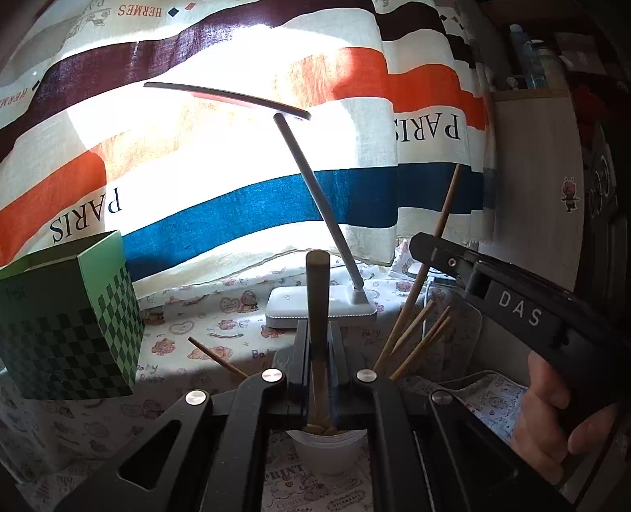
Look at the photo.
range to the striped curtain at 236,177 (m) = 0.29
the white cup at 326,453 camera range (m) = 0.18
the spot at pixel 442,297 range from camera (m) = 0.35
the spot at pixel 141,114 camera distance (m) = 0.22
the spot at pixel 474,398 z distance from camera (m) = 0.29
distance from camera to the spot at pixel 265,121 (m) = 0.27
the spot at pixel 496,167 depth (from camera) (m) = 0.31
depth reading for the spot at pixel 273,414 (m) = 0.06
